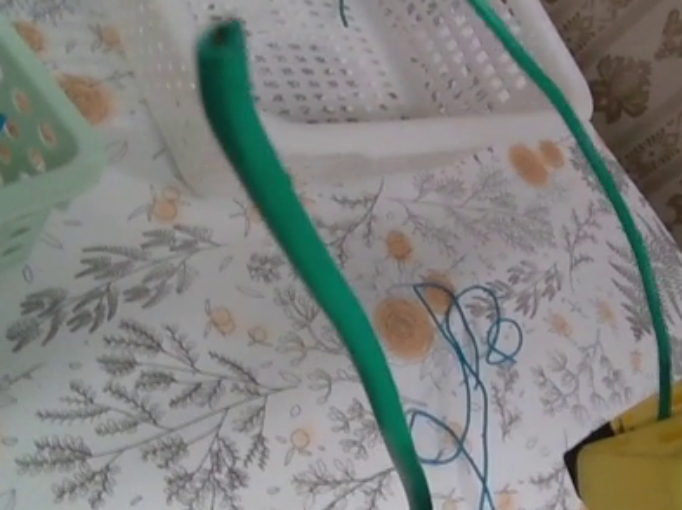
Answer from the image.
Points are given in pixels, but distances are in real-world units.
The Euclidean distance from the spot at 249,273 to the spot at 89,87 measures twelve centimetres.
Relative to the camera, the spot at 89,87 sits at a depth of thirty-six centimetres.
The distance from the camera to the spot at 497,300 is forty-four centimetres.
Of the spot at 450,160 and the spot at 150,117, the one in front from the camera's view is the spot at 150,117.
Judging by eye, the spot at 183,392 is thirty centimetres from the camera.
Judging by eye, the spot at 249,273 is thirty-five centimetres from the camera.
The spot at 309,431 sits thirty-two centimetres from the camera.
